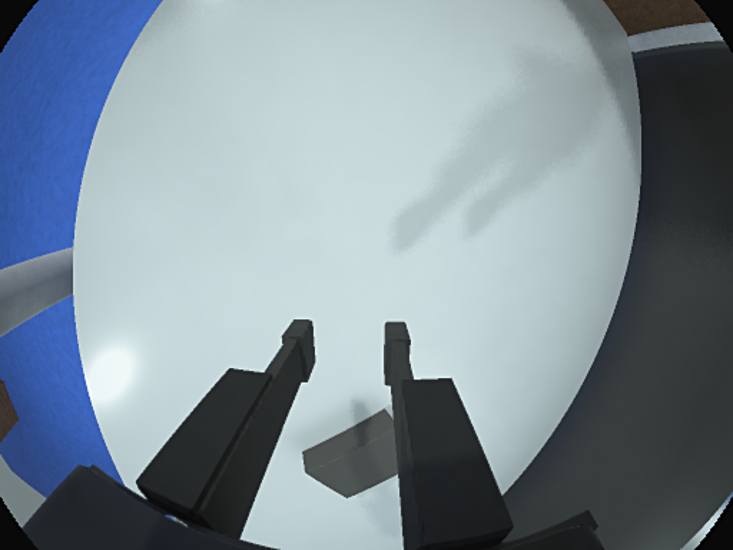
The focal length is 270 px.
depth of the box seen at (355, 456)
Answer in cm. 19.4 cm
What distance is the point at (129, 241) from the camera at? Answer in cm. 13.3 cm
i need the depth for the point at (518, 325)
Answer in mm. 246 mm
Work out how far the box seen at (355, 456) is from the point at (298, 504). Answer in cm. 15.2 cm
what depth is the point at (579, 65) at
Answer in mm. 196 mm
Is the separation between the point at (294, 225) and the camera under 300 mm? yes
